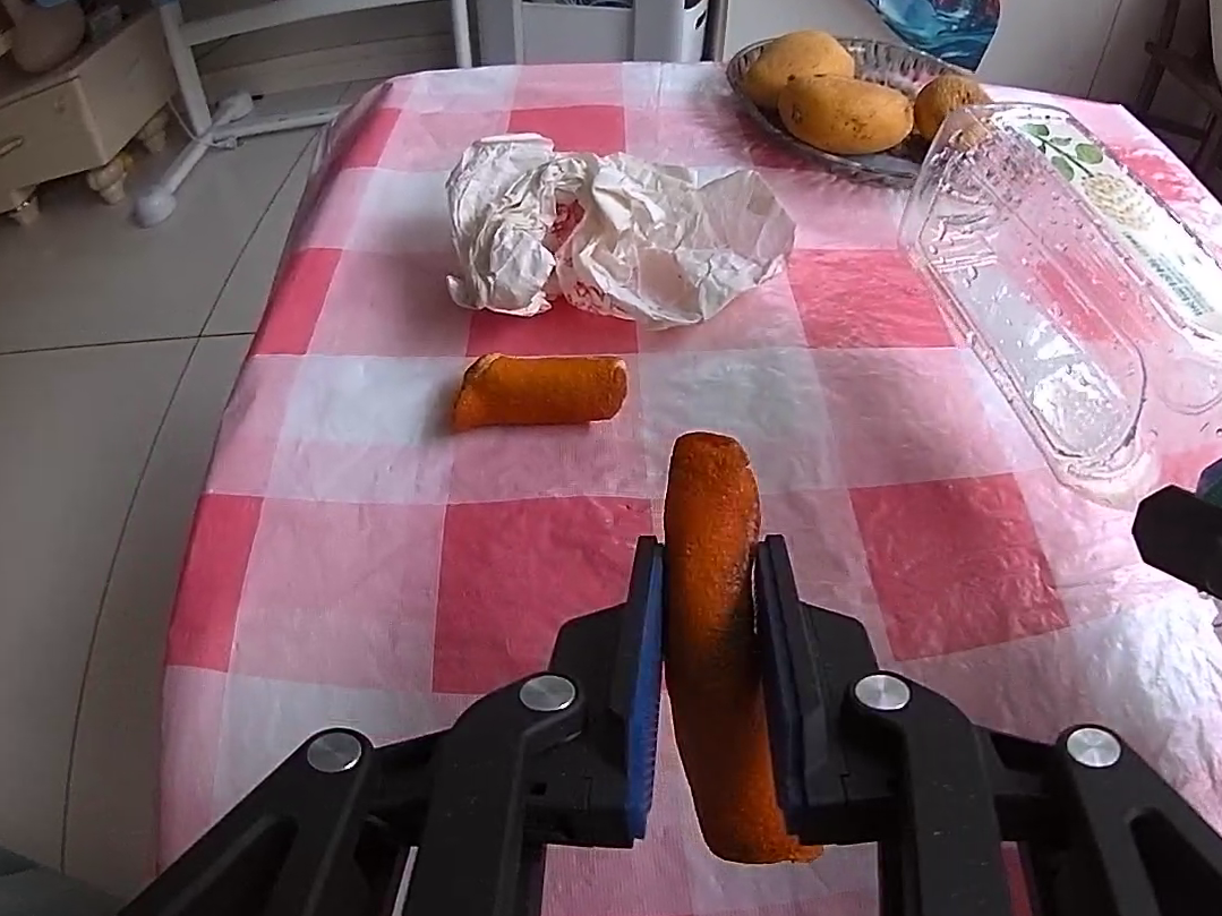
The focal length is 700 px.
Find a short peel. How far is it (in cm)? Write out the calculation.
Pixel: (541, 391)
Opposite edges: (451, 394), (628, 384)
Size in pixels = √((628 − 451)² + (394 − 384)²) = 177 px
Actual size ≈ 5.0 cm
Distance = focal length × actual size / size in pixels = 700 × 5.0 / 177 = 19.8 cm
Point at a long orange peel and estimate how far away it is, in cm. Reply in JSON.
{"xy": [711, 634], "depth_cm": 10.5}
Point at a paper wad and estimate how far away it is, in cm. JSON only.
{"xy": [607, 237], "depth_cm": 22.6}
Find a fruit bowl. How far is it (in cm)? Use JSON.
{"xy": [874, 163], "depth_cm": 30.2}
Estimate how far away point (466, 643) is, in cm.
15.4
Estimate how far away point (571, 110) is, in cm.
32.3
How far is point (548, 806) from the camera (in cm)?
6.5
